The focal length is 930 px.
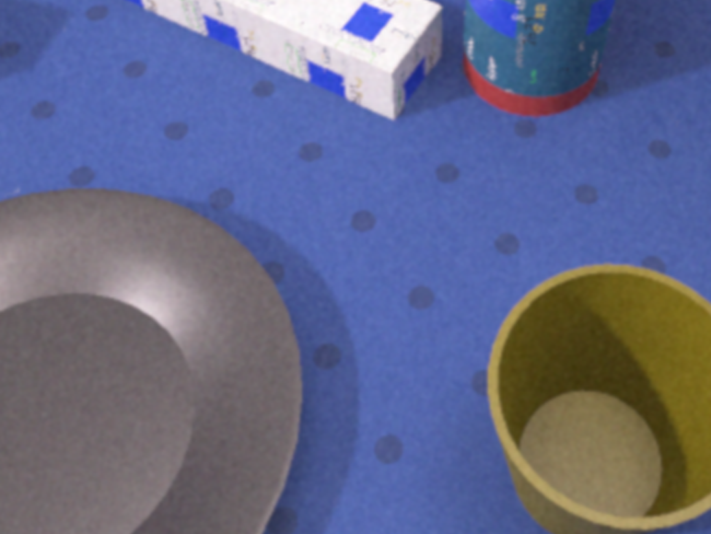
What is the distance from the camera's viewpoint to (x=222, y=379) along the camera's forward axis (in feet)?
1.226

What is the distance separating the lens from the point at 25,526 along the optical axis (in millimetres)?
359

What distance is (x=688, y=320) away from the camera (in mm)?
307

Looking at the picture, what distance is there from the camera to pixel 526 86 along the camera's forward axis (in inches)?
16.38

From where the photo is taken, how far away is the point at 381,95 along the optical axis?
1.400ft

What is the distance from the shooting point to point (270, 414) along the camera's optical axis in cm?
35.8

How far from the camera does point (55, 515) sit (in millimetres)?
359

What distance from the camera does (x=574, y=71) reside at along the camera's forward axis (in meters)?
0.409

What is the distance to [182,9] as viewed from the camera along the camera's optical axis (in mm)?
463

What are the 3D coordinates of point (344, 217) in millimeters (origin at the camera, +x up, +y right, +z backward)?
(22, -4, -415)
